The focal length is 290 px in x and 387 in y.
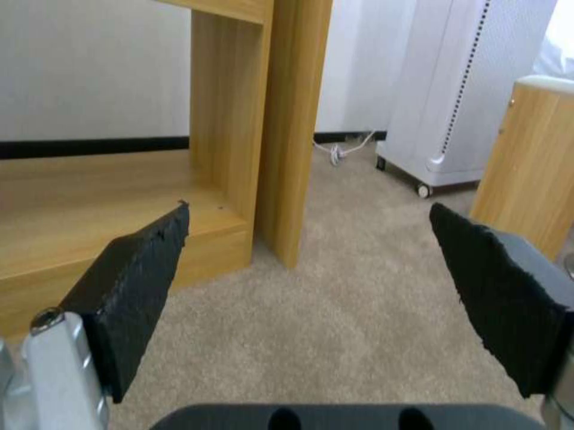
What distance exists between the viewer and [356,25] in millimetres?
1480

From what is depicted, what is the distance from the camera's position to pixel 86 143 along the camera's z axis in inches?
37.24

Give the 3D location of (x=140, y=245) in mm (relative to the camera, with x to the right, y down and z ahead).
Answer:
(-44, 7, 87)

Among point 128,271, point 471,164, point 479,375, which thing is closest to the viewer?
point 128,271

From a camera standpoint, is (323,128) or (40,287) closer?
(40,287)

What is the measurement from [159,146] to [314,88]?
2.361ft

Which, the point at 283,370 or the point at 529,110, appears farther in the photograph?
the point at 529,110

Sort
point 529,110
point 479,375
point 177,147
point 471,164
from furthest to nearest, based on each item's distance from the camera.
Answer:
1. point 471,164
2. point 177,147
3. point 529,110
4. point 479,375

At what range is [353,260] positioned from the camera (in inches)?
31.38

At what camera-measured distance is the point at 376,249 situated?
865 millimetres

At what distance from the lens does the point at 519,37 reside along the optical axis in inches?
46.58

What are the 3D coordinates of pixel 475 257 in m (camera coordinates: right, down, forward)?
(0.061, 0.011, 0.093)

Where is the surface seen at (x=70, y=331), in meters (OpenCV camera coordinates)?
(-0.046, 0.019, 0.062)

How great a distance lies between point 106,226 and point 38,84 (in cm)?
56.0

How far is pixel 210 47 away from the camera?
2.296 feet

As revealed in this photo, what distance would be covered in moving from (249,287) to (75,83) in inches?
29.34

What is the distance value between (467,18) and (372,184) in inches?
22.38

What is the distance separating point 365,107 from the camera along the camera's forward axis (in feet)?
5.66

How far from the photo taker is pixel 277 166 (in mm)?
684

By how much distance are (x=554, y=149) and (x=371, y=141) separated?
1075 mm

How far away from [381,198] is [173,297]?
865mm

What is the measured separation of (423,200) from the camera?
124.2 centimetres

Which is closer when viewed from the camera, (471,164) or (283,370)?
(283,370)
